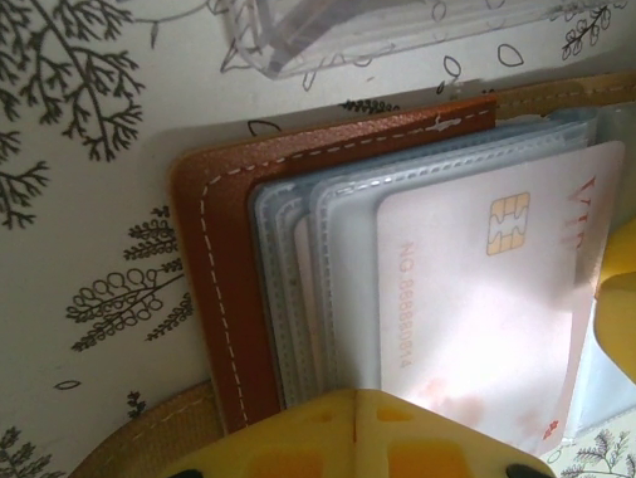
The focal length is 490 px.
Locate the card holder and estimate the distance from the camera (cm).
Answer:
(220,271), 7.5 cm

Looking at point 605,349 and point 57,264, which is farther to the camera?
point 605,349

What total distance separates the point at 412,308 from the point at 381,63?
42 mm

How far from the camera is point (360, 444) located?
0.07 m

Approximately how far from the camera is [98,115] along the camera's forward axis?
63mm

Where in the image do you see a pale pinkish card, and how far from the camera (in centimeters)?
[478,333], 9.5 centimeters

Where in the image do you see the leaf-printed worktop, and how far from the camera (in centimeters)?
(50, 183), 6.4 centimeters

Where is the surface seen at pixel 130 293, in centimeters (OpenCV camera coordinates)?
(-2.8, 0.8, 7.5)

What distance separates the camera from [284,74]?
71 mm

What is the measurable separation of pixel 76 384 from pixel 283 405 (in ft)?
0.11

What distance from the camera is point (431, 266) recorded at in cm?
8.4

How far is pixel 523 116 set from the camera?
8.9 centimetres

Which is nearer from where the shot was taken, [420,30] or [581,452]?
[420,30]

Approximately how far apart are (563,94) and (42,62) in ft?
0.28

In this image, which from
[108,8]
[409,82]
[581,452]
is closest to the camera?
[108,8]

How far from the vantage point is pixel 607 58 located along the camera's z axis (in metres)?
0.10

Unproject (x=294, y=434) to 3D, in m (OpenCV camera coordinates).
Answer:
(-0.003, 0.029, 0.074)

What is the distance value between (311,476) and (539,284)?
0.06m

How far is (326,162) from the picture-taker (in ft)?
0.25

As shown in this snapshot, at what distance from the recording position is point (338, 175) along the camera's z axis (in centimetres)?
7.3
